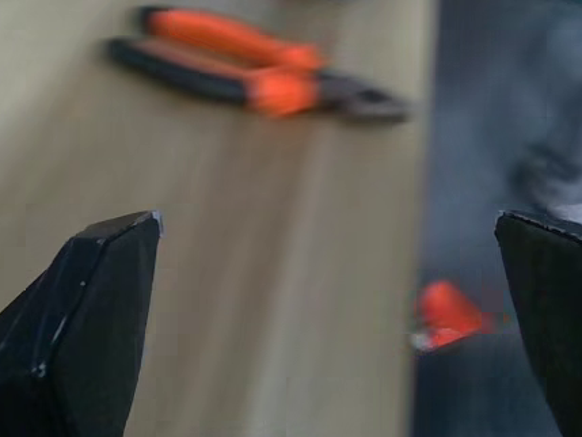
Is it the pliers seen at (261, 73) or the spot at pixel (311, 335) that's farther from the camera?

the pliers seen at (261, 73)

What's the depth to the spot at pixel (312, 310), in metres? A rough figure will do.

0.22 m

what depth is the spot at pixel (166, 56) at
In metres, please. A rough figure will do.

0.27 m

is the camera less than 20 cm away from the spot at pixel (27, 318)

yes

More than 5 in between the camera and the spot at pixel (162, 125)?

yes

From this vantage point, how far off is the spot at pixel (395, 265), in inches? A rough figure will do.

9 in

